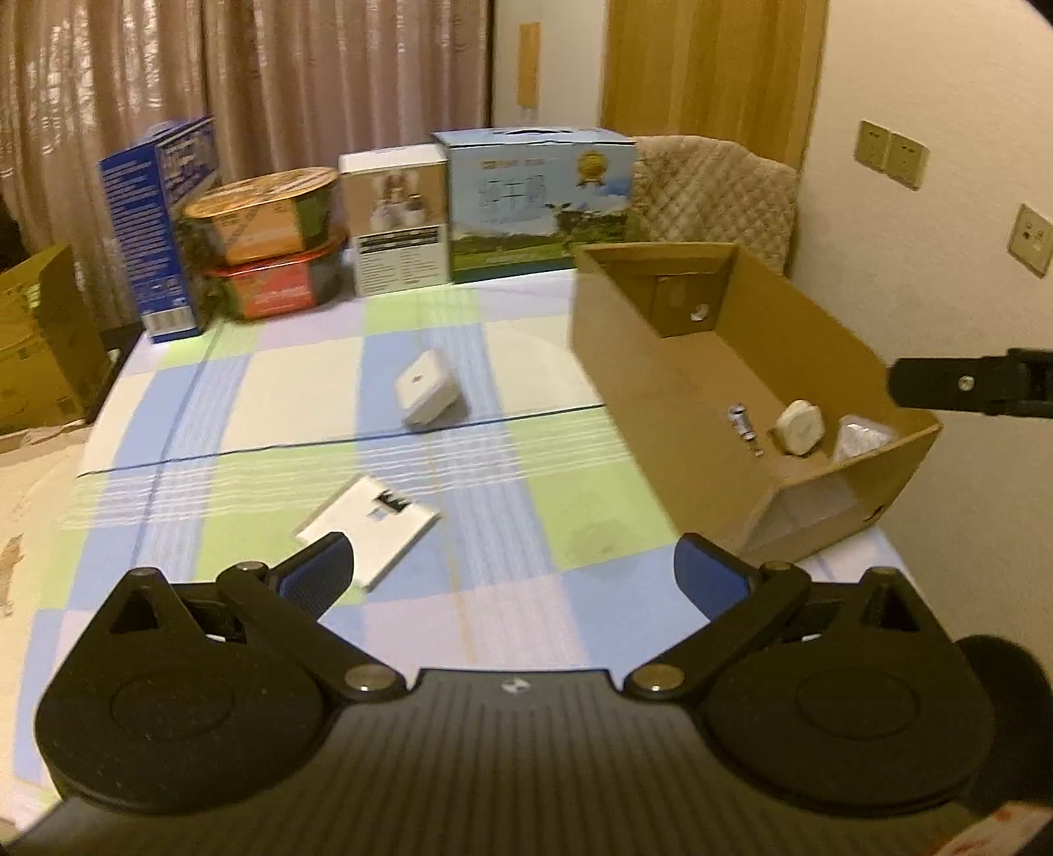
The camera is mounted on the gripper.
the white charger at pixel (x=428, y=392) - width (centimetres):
5.9
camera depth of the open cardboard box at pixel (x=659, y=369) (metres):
0.359
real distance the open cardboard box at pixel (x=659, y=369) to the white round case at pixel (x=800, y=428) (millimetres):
188
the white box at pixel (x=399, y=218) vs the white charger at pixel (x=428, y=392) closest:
white charger
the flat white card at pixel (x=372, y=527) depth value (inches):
14.9
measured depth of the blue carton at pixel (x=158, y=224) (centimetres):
45.2
